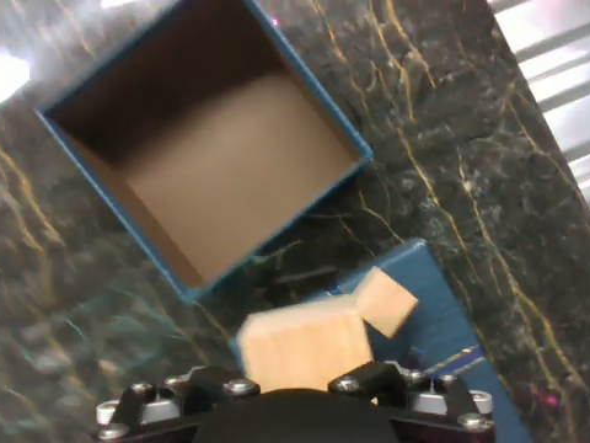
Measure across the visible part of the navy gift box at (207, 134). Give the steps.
Physical size ≈ 17.4 cm
Edge pixels: (132, 39), (282, 229)
Size in the image = √((282 − 132)² + (229 − 39)²) = 242 px
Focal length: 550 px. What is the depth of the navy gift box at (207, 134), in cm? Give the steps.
Depth = focal length × physical size ÷ size in the image = 550 × 17.4 ÷ 242 = 39.5 cm
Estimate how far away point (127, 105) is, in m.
0.426
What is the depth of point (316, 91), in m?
0.396
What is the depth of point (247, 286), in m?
0.434
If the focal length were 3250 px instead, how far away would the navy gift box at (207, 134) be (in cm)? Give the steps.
Depth = focal length × physical size ÷ size in the image = 3250 × 17.4 ÷ 242 = 233.7 cm
